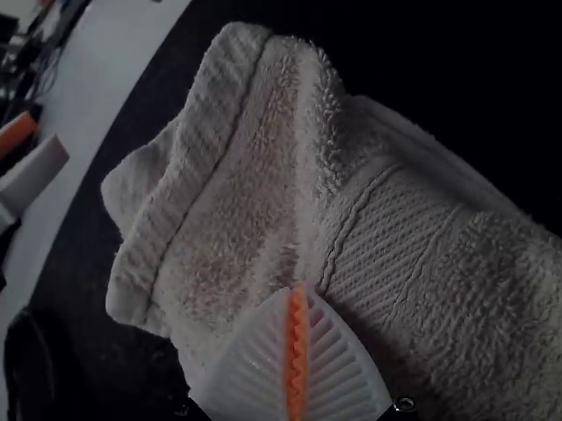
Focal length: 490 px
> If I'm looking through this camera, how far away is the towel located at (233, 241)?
14.9 centimeters.
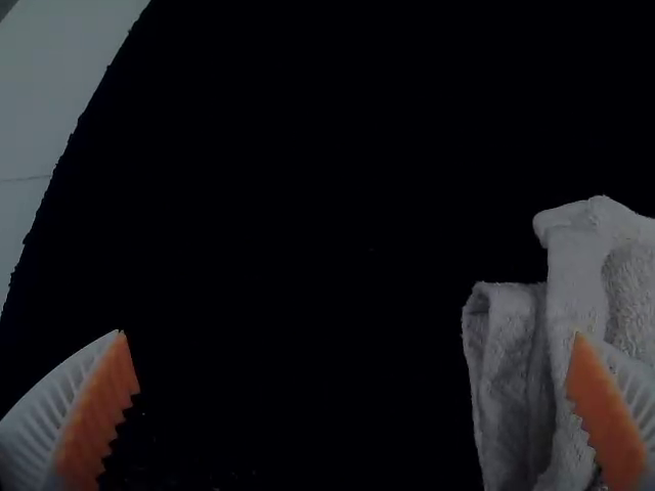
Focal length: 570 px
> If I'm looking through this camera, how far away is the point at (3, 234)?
23.8 centimeters.
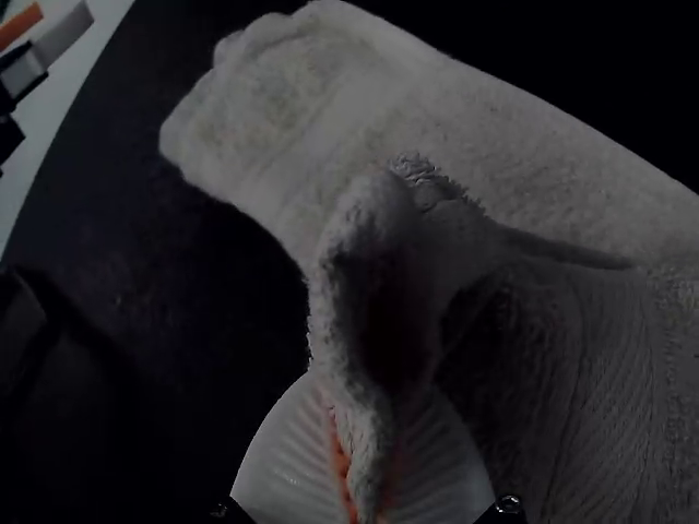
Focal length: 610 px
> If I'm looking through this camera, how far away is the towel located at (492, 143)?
19.6 centimeters.
